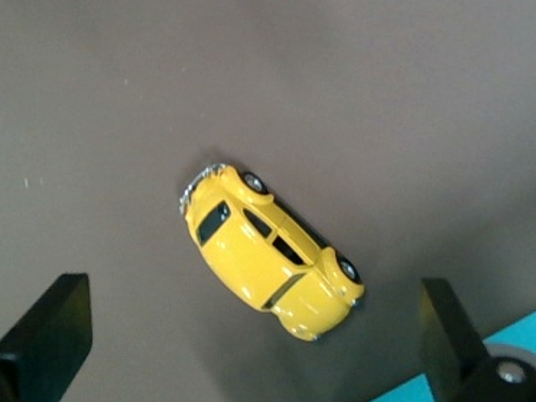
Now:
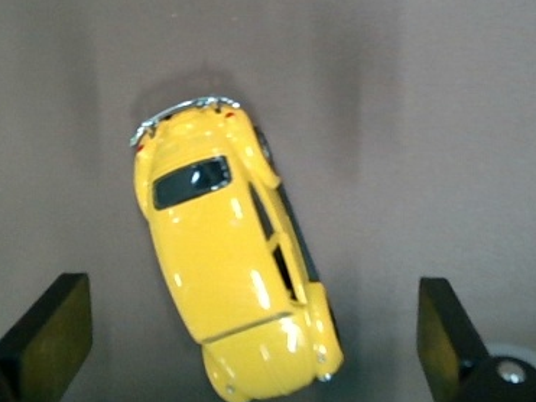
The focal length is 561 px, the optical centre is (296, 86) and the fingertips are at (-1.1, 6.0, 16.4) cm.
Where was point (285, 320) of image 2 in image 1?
[306, 277]
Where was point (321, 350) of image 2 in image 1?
[342, 289]
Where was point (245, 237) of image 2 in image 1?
[253, 241]
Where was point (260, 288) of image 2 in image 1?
[279, 265]
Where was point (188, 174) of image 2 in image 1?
[210, 219]
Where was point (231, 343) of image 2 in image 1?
[283, 303]
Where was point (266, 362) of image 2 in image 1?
[310, 307]
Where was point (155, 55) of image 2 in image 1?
[172, 157]
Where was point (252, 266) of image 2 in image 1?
[265, 255]
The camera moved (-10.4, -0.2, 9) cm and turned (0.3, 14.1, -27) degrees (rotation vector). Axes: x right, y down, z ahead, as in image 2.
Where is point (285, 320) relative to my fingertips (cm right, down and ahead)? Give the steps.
Same point in image 1: (306, 277)
Lens distortion: small
Without the rotation = (306, 277) rotated by (-0.3, -14.1, 27) degrees = (76, 239)
Disparity in x = 76 - 285 = -209 px
Pixels from centre = 76 - 296 = -220 px
Depth = (focal length · move right - pixels from centre · move ahead) / disparity = (561 · (-10.4) - (-220) · 9) / (-209) = (-5834.4 - (-1980)) / (-209) = -3854.4 / (-209) = 18.4 cm
Right of the camera = (x - centre x) · depth / focal length = (285 - 296) · 18.4 / 561 = -0.4 cm
Down from the camera = (y - centre y) · depth / focal length = (320 - 86) · 18.4 / 561 = 7.7 cm
From the fingertips = (right, down, depth) - fingertips = (-0.4, 7.7, 18.4) - (-1.1, 6.0, 16.4) = (0.7, 1.7, 2.0) cm
Would closing now pinch that exact spot? no
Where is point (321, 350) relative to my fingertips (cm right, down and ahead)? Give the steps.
Same point in image 1: (342, 289)
Lens distortion: small
Without the rotation = (342, 289) rotated by (-0.3, -14.1, 27) degrees = (106, 265)
Disparity in x = 106 - 321 = -215 px
Pixels from centre = 106 - 296 = -190 px
Depth = (focal length · move right - pixels from centre · move ahead) / disparity = (561 · (-10.4) - (-190) · 9) / (-215) = (-5834.4 - (-1710)) / (-215) = -4124.4 / (-215) = 19.2 cm
Right of the camera = (x - centre x) · depth / focal length = (321 - 296) · 19.2 / 561 = 0.9 cm
Down from the camera = (y - centre y) · depth / focal length = (350 - 86) · 19.2 / 561 = 9.0 cm
From the fingertips = (right, down, depth) - fingertips = (0.9, 9.0, 19.2) - (-1.1, 6.0, 16.4) = (2.0, 3.0, 2.8) cm
Would closing now pinch that exact spot? no
